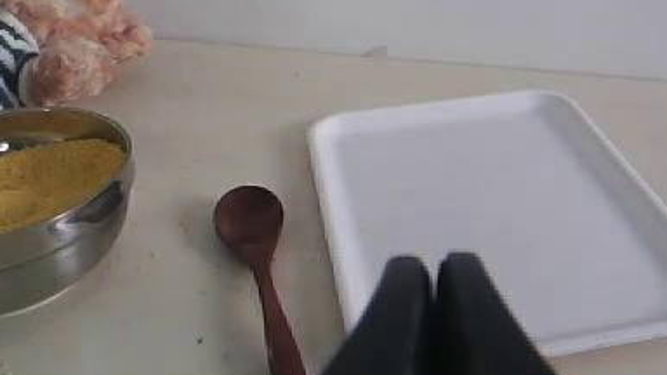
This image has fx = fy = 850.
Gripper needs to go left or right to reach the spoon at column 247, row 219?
My answer: left.
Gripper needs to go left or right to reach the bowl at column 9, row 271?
My answer: left.
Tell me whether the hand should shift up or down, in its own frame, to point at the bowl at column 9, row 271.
In the gripper's frame, the vertical direction toward the bowl at column 9, row 271 is down.
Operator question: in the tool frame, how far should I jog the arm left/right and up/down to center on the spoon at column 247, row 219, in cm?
It's 10.7 centimeters left and 17.5 centimeters down in the gripper's frame.
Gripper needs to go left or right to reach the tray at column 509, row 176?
My answer: right.
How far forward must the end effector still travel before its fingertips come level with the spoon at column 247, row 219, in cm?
34.1 centimeters along the approach axis.
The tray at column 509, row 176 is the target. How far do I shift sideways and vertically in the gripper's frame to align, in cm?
In gripper coordinates, pointing the fingers straight at the tray at column 509, row 176 calls for a shift of 5.2 centimeters right and 18.0 centimeters down.
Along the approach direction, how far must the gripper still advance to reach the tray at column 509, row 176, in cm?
Roughly 40.6 centimeters.
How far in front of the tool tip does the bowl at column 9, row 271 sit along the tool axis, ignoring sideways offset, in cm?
25.0 centimeters forward.
